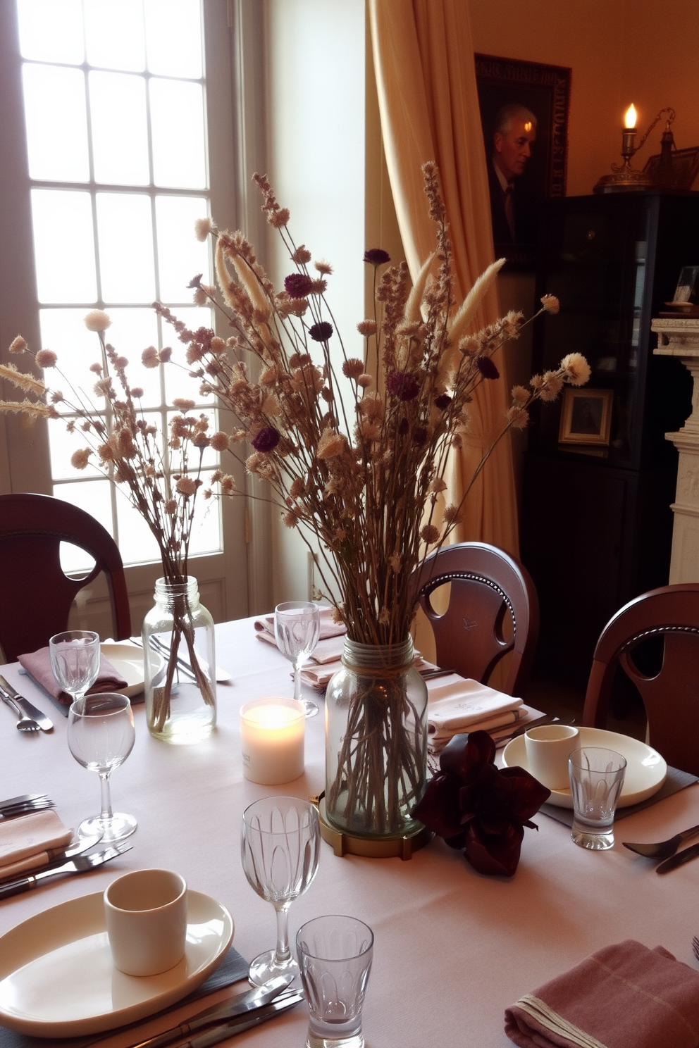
Say whether the clear mason jar vase located at [375, 742] is located less than 0.7 m from the camera that shot this.
Answer: no
What's the depth of the white plate located at [623, 744] in this frame?
Answer: 1.54 m
i need the depth for the dried flower arrangement located at [355, 441]
Answer: 1.31 m
Looking at this photo, is the white ceramic cup located at [146, 921] farther from the camera than pixel [466, 787]?
Answer: no
Between the wine glass located at [280, 868] and pixel [157, 741], which is nearer the lens?
Answer: the wine glass located at [280, 868]
What is the depth value of pixel [14, 877]?
Answer: 1.31 m
Range to pixel [493, 854]?
Answer: 1.30 m
Please compute the straight-line distance between the clear mason jar vase located at [375, 742] and the wine glass located at [280, 868].
Answer: 0.20 m
